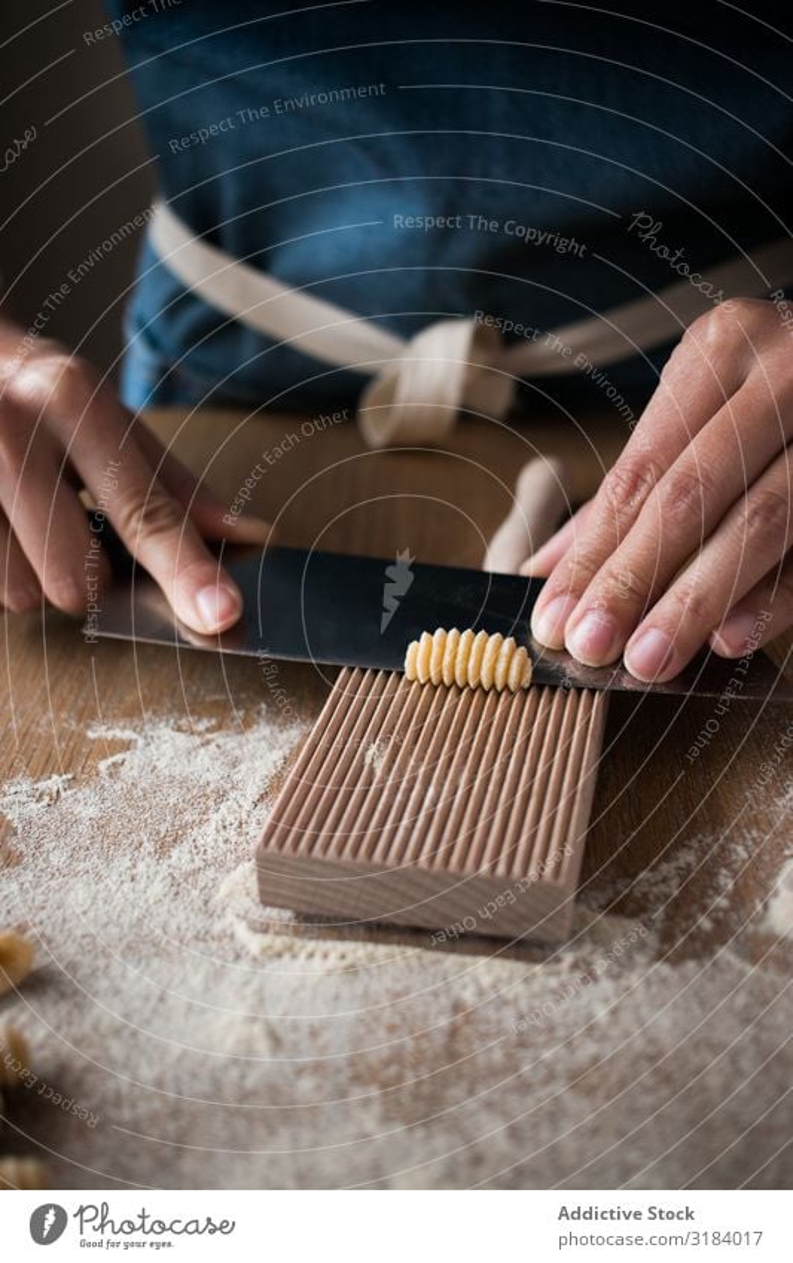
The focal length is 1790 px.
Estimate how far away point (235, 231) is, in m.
0.599
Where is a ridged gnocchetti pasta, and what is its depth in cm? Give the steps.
Pixel: (469, 661)
Edges: (405, 655), (530, 665)
Size in the image = sqrt((530 - 405)^2 + (665 - 655)^2) = 125 px
Physical size: about 3.2 cm
Distance from the camera = focal length * physical size / size in the image = 1790 * 3.2 / 125 = 45.8 cm
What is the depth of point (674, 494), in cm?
46.7
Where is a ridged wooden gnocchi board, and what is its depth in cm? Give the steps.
Pixel: (436, 807)
Edges: (264, 836), (594, 783)
Size in the image = sqrt((594 - 264)^2 + (836 - 783)^2) = 334 px
Physical size: about 7.7 cm
Distance from the camera = focal length * physical size / size in the image = 1790 * 7.7 / 334 = 41.3 cm
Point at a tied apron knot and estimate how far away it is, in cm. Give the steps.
Pixel: (436, 386)
Edges: (360, 430), (502, 347)
Size in the image = sqrt((502 - 360)^2 + (430 - 347)^2) = 164 px
Physical size: about 5.5 cm
Distance from the camera = focal length * physical size / size in the image = 1790 * 5.5 / 164 = 60.0 cm
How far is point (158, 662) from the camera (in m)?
0.506
